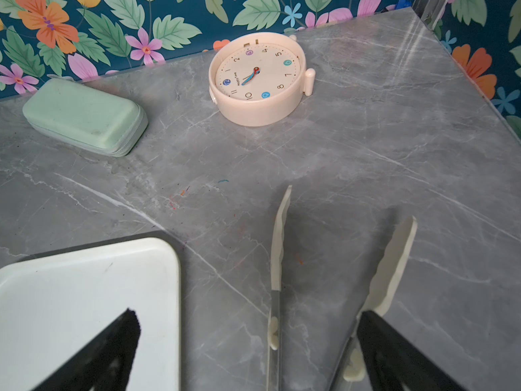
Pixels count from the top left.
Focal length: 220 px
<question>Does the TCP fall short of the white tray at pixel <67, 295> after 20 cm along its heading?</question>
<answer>No</answer>
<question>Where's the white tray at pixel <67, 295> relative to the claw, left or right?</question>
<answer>Left</answer>
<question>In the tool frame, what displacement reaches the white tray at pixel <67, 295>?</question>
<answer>18.1 cm left; 10.2 cm down; 10.1 cm forward</answer>
